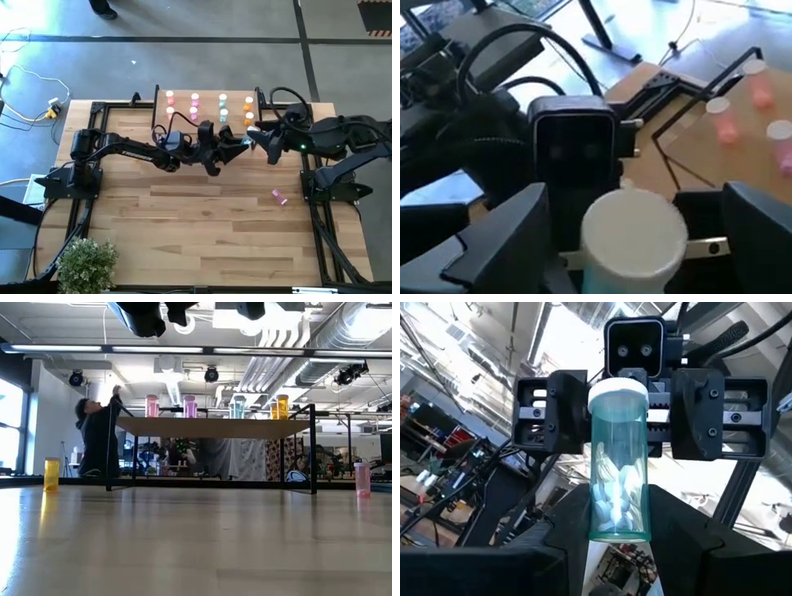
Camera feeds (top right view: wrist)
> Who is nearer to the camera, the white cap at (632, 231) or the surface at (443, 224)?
the white cap at (632, 231)
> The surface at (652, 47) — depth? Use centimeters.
approximately 273.0 cm
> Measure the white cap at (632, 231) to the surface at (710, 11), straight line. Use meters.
approximately 2.877 m
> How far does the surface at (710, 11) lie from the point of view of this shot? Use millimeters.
approximately 2706 mm
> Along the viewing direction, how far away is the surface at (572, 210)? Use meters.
approximately 0.198 m
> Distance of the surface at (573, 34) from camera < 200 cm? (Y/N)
N
